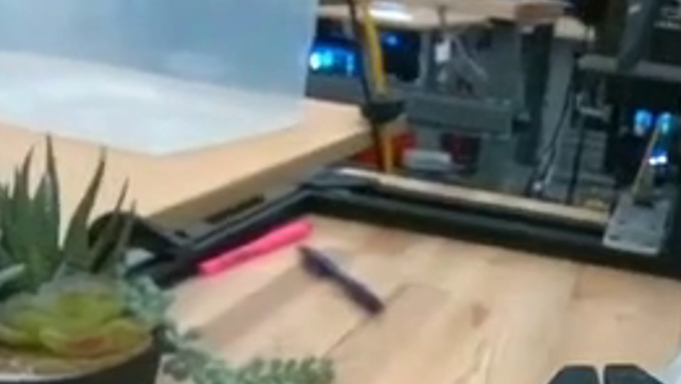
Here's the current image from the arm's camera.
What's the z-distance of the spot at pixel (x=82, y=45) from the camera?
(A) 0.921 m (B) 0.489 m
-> (A) 0.921 m
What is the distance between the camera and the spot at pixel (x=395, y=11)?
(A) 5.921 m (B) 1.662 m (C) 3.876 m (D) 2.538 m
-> (D) 2.538 m
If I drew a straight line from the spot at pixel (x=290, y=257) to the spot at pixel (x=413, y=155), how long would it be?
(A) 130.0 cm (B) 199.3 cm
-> (B) 199.3 cm
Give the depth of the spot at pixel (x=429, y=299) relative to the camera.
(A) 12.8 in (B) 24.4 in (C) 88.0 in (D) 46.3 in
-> (B) 24.4 in
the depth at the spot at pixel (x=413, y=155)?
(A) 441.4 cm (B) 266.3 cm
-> (B) 266.3 cm
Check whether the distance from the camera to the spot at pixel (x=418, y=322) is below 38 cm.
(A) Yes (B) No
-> (B) No
